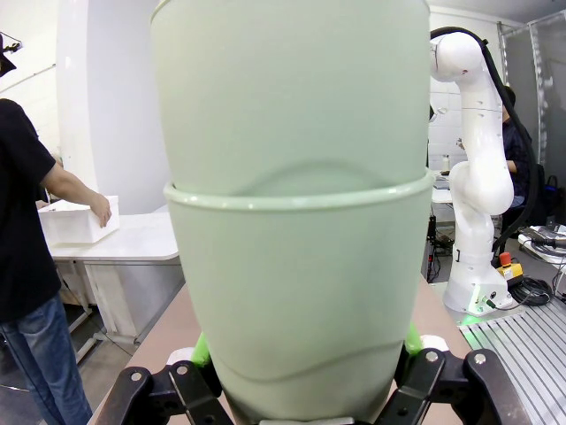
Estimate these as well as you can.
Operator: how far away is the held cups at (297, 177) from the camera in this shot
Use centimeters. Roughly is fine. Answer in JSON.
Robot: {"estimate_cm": 6}
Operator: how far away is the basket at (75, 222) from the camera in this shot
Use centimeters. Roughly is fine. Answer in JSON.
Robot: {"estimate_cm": 119}
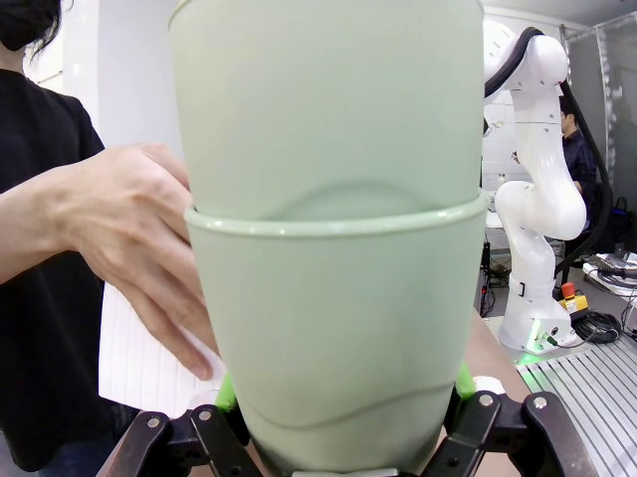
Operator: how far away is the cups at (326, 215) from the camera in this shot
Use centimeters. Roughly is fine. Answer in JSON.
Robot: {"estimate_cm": 7}
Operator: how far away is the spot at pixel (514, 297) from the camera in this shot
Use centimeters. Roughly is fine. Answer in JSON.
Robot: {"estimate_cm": 77}
